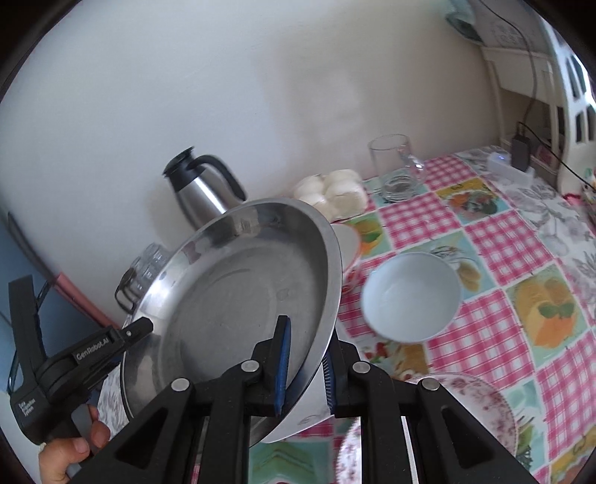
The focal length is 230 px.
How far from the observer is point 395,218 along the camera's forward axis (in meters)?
0.384

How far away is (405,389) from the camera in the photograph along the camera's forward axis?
0.224ft

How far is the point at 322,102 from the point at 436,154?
32.7 centimetres

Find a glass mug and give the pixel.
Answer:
[394, 167]

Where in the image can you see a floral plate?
(486, 406)

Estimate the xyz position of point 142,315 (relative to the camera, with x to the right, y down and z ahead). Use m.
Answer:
(-0.178, 0.059, 0.204)

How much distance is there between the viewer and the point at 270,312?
15.8cm

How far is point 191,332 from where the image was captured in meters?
0.190

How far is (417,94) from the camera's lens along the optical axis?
1.269 ft

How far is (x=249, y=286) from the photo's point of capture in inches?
7.24

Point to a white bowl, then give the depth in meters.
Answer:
(409, 295), 0.255 meters

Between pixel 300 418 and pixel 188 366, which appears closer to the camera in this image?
pixel 188 366

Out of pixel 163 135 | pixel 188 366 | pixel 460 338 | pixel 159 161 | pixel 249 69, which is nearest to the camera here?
pixel 188 366

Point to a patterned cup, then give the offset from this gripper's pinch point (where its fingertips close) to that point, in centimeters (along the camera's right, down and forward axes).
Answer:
[348,245], offset (6.5, -6.1, 19.2)

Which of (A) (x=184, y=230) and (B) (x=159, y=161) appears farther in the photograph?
(A) (x=184, y=230)

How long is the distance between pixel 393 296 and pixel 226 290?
192mm

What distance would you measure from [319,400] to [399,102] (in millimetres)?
605

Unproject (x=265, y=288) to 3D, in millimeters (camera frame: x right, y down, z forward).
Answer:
(-28, 20, 174)

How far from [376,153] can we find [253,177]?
1.095 ft

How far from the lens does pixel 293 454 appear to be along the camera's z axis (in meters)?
0.200

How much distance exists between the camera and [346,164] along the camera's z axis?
0.537 meters
